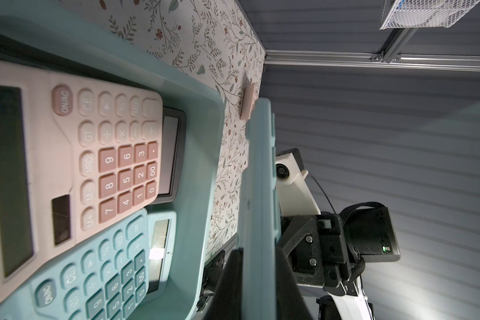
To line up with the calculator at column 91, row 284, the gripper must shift left.
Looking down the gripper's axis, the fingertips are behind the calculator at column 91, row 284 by 3.3 cm.
